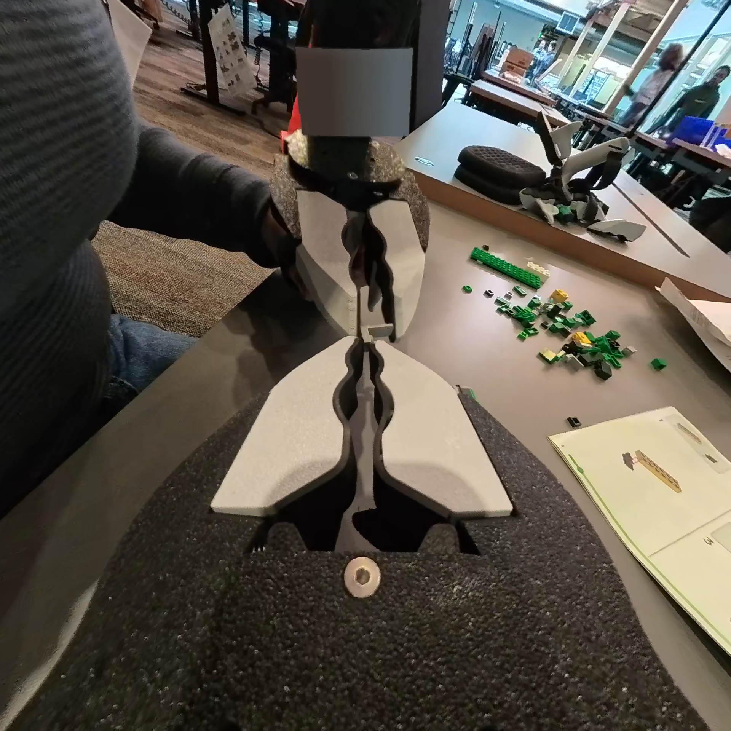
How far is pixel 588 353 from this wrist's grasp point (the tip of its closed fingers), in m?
0.284

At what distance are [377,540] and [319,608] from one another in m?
0.125

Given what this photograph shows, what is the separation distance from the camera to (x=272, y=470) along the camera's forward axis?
0.233 ft

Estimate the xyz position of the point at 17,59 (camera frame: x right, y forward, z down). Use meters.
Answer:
(-0.088, 0.078, -0.077)

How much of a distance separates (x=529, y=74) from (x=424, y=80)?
5.067 m

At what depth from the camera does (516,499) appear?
0.065 m

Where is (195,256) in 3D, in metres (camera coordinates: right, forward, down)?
(-0.713, 1.286, -0.457)

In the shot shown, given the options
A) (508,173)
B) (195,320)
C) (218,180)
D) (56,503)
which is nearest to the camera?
(56,503)

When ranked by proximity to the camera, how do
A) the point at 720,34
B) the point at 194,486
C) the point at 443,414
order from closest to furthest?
1. the point at 194,486
2. the point at 443,414
3. the point at 720,34

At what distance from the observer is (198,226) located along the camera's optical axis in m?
0.256

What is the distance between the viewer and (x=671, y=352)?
37.5 cm

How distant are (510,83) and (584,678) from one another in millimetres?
4113

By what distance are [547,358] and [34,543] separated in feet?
1.183

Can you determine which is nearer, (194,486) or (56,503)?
(194,486)

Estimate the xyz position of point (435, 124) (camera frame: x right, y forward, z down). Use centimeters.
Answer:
(18.6, 81.1, -63.7)

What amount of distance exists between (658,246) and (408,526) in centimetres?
79.0

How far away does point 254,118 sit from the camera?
2703 mm

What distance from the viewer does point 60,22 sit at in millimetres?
87

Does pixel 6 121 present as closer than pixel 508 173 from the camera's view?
Yes

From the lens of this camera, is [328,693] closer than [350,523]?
Yes

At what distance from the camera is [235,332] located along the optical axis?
0.732 ft

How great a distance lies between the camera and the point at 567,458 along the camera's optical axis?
0.729ft

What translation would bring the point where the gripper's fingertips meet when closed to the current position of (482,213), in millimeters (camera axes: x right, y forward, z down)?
(191, 358, -240)

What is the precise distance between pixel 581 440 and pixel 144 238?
1609 mm

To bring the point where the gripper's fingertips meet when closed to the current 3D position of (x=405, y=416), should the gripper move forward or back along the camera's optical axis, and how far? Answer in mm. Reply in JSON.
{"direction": "back", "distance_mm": 56}

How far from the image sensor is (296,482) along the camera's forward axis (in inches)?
2.69

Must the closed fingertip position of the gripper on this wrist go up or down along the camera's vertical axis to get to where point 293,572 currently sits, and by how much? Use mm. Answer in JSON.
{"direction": "down", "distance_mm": 43}
